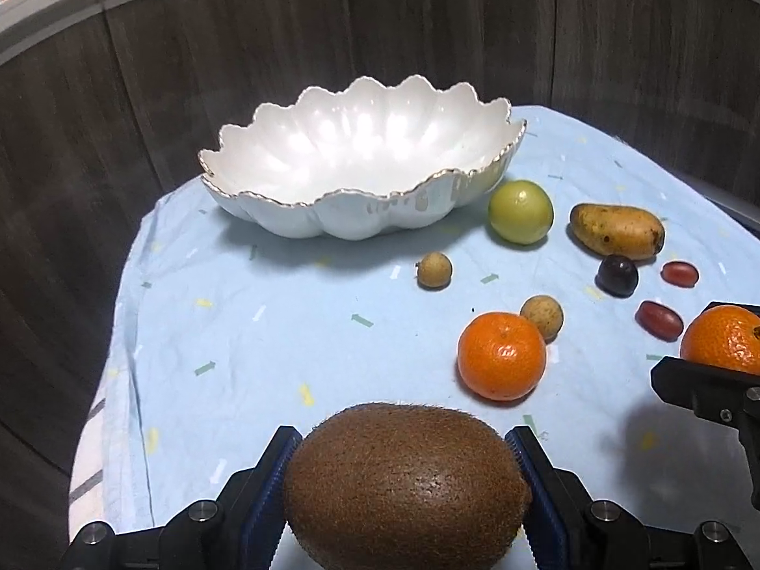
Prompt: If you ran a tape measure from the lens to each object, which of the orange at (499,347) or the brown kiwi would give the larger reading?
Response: The orange.

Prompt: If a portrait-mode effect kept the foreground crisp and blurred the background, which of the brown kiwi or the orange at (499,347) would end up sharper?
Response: The brown kiwi.

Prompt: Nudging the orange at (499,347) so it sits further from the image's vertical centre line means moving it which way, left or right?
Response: Right.

